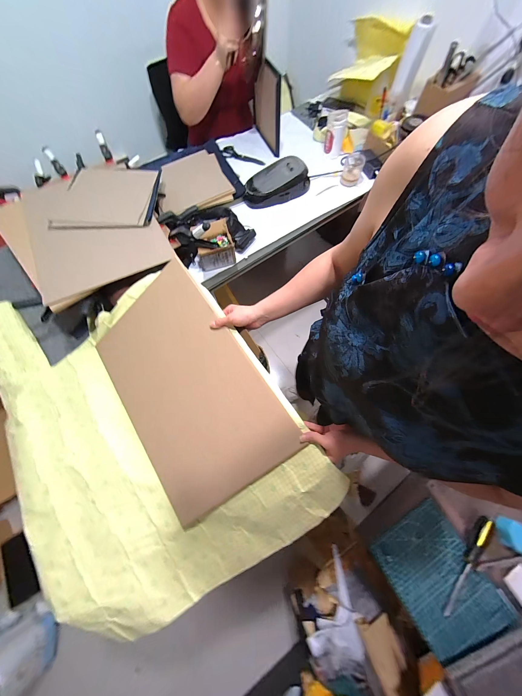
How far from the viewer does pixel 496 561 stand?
22.84 inches

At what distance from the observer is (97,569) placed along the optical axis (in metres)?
0.589

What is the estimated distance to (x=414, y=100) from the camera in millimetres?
1011

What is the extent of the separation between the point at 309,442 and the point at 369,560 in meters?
0.769

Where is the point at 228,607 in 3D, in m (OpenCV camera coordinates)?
(-0.163, 1.313, 1.170)

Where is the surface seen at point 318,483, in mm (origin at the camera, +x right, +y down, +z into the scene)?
(121, 284, 483)

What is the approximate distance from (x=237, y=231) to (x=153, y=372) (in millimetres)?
625

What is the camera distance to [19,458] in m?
0.686

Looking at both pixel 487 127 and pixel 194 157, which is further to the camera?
pixel 194 157

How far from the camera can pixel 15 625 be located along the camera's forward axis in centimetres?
105.2

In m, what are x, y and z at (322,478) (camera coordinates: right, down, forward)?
(0.129, 0.271, 0.480)

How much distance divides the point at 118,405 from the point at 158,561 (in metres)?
0.431

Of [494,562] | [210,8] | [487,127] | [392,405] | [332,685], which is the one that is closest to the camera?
[487,127]

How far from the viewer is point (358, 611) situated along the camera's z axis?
2.422 feet

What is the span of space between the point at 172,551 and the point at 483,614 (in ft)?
2.532

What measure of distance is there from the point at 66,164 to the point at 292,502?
8.129ft

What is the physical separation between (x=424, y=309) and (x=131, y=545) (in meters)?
0.838

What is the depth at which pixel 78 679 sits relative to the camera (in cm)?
120.0

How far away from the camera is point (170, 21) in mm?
916

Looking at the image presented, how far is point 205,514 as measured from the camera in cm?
57.7

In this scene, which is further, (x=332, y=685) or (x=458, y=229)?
(x=332, y=685)

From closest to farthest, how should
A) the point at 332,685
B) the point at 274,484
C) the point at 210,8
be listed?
the point at 274,484 < the point at 332,685 < the point at 210,8
